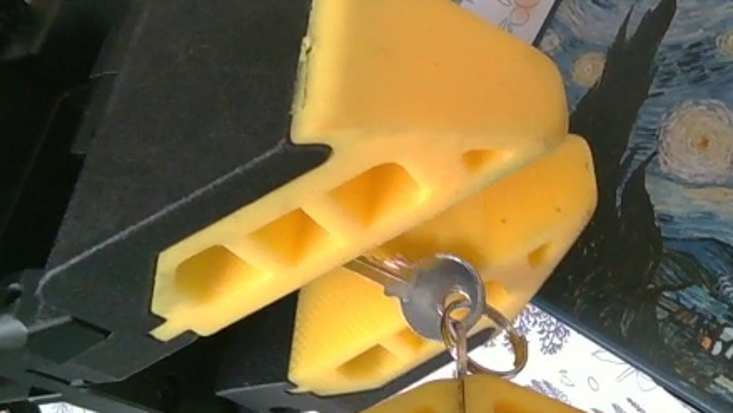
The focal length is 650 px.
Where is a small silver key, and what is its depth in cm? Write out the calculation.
Pixel: (421, 285)
Endpoints: (401, 305), (449, 254)
Span in the image = sqrt((449 - 401)^2 + (305 - 254)^2) = 70 px
Real span: about 1.2 cm
Depth = focal length * real span / span in the image = 650 * 1.2 / 70 = 11.1 cm
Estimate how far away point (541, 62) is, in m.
0.097
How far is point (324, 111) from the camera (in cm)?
7.5
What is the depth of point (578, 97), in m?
0.195
